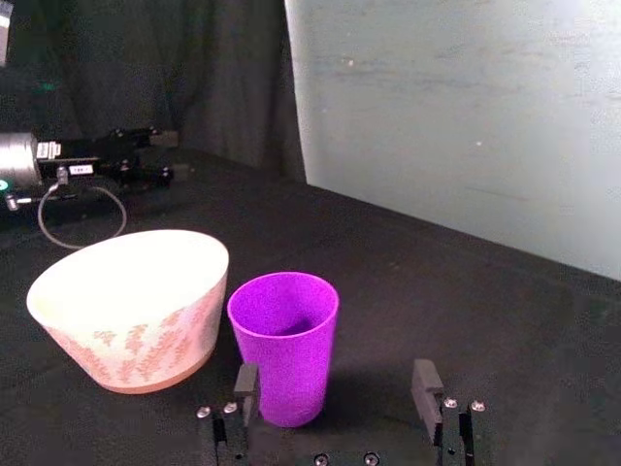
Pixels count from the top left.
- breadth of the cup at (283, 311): 5.1 cm
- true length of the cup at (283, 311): 9.4 cm
